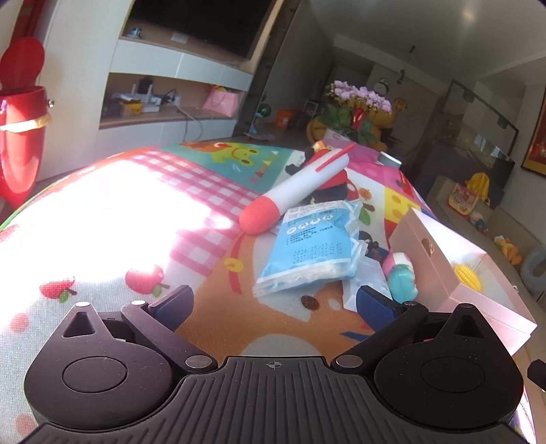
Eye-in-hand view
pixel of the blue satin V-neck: Not in frame
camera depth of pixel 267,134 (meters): 3.3
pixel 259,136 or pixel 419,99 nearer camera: pixel 259,136
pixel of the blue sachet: 314,249
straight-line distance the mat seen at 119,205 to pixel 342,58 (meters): 6.3
